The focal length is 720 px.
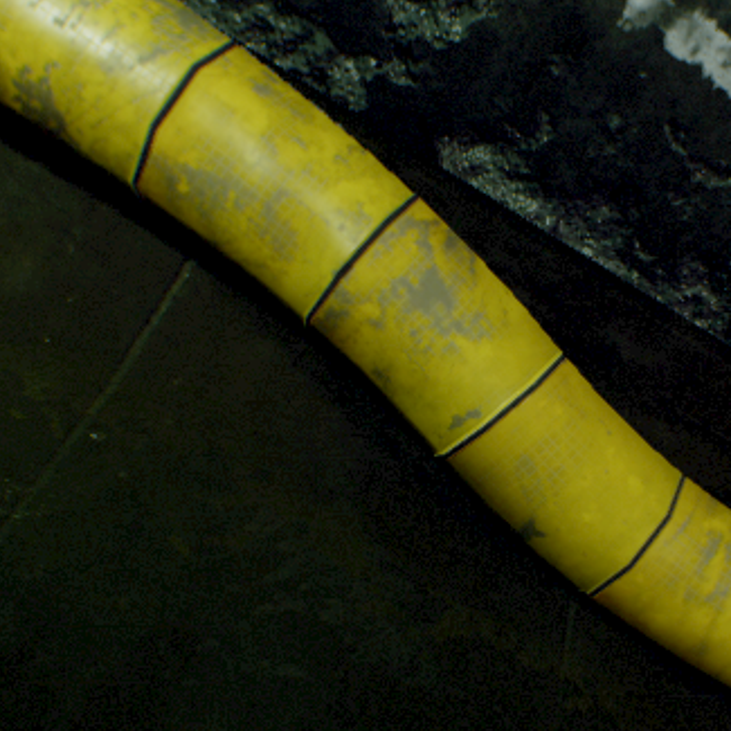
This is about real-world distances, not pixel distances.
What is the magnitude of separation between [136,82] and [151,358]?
0.58 meters

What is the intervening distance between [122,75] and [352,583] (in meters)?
1.15

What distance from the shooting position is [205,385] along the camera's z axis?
1819mm

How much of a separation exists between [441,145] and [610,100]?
1.51 ft

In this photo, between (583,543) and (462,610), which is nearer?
(583,543)

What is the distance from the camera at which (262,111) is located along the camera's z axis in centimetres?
164

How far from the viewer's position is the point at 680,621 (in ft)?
5.10

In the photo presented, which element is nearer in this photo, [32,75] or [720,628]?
[720,628]

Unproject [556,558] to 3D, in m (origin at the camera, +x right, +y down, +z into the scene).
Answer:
(0.46, 0.47, 1.65)

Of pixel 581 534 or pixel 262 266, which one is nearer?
pixel 581 534

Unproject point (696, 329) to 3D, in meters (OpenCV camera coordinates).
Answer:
(1.02, -0.11, 2.10)

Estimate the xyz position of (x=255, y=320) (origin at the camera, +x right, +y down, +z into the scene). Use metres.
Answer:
(-0.26, -0.10, 1.93)

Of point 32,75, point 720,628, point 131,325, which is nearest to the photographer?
point 720,628

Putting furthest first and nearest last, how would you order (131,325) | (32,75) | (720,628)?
1. (131,325)
2. (32,75)
3. (720,628)

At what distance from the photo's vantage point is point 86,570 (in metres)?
1.49

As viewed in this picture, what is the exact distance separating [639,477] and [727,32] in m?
1.08

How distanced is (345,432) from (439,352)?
387 mm

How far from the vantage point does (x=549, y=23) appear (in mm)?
1780

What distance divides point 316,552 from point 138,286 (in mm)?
762

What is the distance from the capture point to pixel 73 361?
176cm

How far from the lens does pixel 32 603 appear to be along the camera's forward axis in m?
1.42

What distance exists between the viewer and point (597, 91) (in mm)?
1831

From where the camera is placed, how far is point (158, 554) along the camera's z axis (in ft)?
5.12
